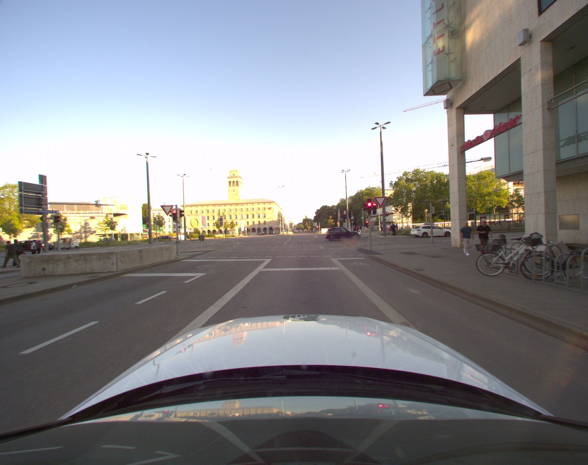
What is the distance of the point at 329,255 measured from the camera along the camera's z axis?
13318 mm

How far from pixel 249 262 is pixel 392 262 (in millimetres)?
6676

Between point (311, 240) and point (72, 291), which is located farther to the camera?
point (311, 240)

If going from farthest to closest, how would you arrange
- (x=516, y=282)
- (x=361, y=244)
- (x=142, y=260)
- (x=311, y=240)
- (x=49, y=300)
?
(x=311, y=240) > (x=361, y=244) > (x=142, y=260) > (x=516, y=282) > (x=49, y=300)

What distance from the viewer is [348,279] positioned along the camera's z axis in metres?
6.88

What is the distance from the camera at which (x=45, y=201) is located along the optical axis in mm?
20534

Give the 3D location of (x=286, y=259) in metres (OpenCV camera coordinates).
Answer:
(-0.66, 1.53, 12.03)

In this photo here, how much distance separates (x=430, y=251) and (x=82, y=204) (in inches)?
1331

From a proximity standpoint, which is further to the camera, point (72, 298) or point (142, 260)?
point (142, 260)

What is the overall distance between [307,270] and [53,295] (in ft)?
23.8

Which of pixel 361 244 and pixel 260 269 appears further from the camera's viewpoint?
pixel 361 244

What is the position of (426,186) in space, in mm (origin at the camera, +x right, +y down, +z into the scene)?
(45617, -15546, 78325)

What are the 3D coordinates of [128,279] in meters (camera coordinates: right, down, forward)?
(-5.79, 1.62, 7.51)

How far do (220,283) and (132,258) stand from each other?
5.18m

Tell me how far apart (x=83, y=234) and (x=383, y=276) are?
88.4 metres

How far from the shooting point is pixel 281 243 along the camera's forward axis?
2436cm

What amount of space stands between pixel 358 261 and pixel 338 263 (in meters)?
1.07

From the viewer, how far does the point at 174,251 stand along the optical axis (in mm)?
12176

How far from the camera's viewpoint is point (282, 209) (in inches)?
2569

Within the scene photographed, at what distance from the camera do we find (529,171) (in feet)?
33.0

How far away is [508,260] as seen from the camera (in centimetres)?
646

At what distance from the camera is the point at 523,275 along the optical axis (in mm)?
6192

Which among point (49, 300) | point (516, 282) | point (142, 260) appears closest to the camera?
point (49, 300)
